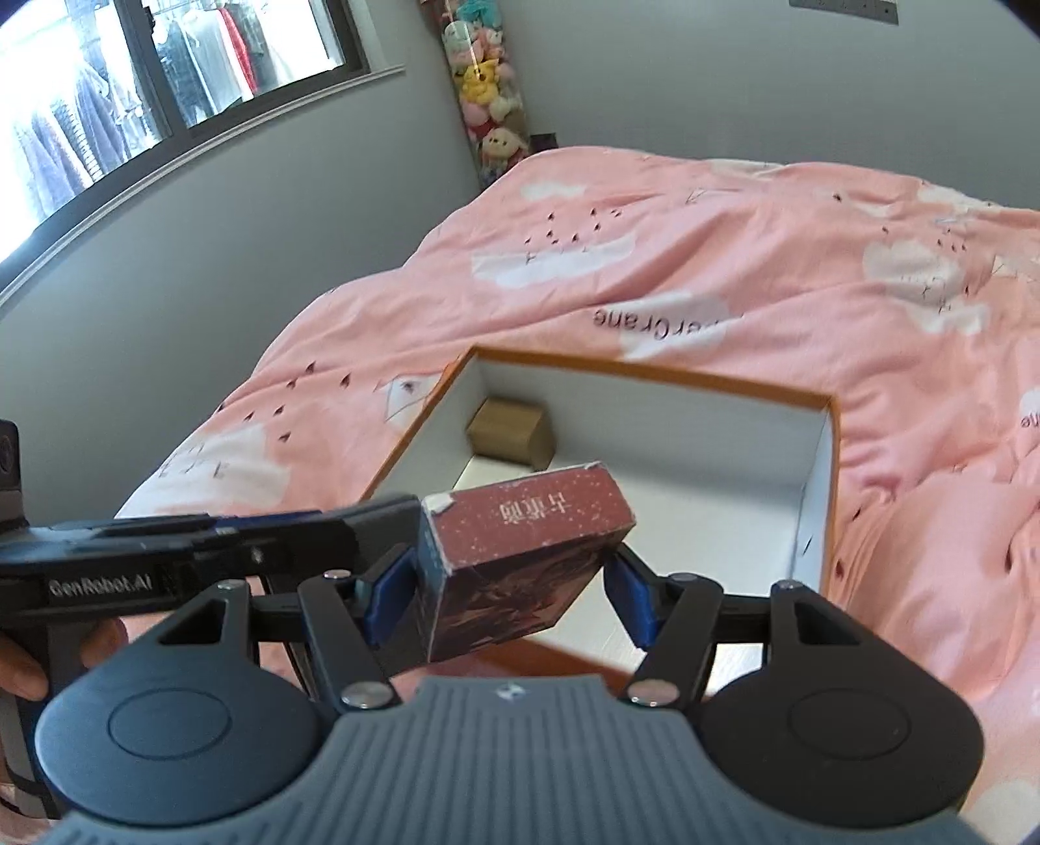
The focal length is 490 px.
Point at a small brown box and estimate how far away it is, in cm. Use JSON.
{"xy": [511, 429], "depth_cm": 41.4}
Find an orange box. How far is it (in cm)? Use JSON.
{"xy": [650, 371], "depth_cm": 34.9}
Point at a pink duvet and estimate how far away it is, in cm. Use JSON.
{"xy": [715, 260], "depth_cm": 49.3}
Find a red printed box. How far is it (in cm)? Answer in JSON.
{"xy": [520, 540], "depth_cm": 10.3}
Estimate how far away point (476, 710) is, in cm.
5.3
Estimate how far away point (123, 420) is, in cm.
103.9
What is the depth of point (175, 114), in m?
0.926
